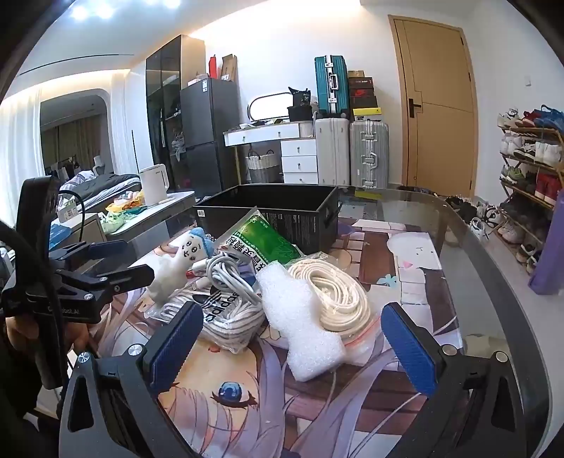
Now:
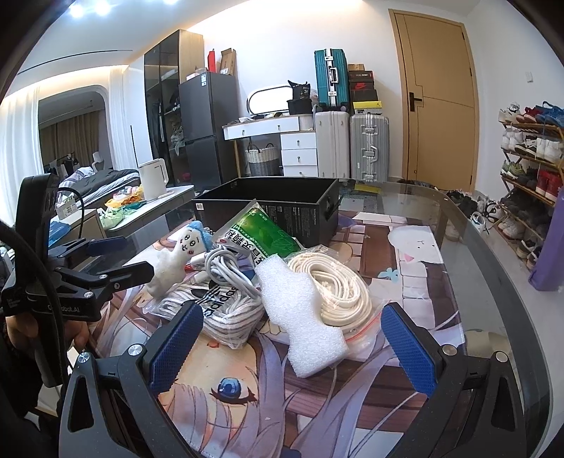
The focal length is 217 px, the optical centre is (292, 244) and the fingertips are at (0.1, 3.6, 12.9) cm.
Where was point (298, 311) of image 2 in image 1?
[297, 316]
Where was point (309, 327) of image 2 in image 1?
[308, 332]
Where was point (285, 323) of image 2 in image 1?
[284, 328]
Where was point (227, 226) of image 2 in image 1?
[228, 233]
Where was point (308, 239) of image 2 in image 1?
[308, 246]
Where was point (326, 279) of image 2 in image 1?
[326, 286]
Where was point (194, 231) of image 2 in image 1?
[196, 237]
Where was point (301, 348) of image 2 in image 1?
[300, 353]
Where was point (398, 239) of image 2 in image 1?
[397, 246]
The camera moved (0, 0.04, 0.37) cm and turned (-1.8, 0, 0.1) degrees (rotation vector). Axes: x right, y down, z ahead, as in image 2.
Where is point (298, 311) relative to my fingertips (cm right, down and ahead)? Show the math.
Match in image 1: (297, 316)
Lens distortion: small
With the camera's turn undone = (297, 316) rotated by (1.8, 0, -0.1) degrees = (297, 308)
Disparity in y = 308 - 311 = -3 px, too small to triangulate
Depth ≈ 13.8 cm
Right of the camera = (x - centre x) × depth / focal length = (298 - 292) × 13.8 / 217 = 0.4 cm
Down from the camera = (y - centre y) × depth / focal length = (311 - 244) × 13.8 / 217 = 4.3 cm
Offset = (right, down, depth) - fingertips = (0.4, 4.3, 13.8) - (0.1, 3.6, 12.9) = (0.3, 0.7, 0.9) cm
Would closing now pinch that exact spot? maybe
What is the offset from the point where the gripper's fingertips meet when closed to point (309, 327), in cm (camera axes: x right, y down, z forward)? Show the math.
Match in image 1: (308, 332)
Lens distortion: small
With the camera's turn undone = (308, 332) rotated by (1.8, 0, -0.1) degrees = (308, 324)
Disparity in y = 324 - 327 = -3 px, too small to triangulate
Depth ≈ 13.1 cm
Right of the camera ≈ 1.1 cm
Down from the camera ≈ 5.3 cm
Offset = (right, down, depth) - fingertips = (1.1, 5.3, 13.1) - (0.1, 3.6, 12.9) = (1.0, 1.7, 0.2) cm
Would closing now pinch that exact spot? maybe
